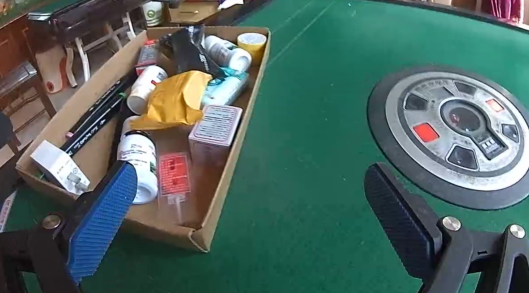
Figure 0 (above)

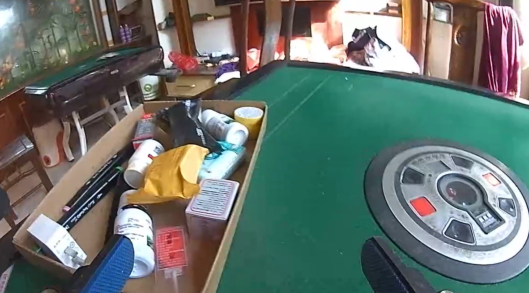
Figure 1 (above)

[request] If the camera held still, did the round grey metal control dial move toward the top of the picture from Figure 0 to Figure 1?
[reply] no
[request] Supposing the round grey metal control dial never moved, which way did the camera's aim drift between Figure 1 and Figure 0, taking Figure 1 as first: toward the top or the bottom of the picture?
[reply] the bottom
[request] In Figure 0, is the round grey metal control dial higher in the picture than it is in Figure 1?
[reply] yes
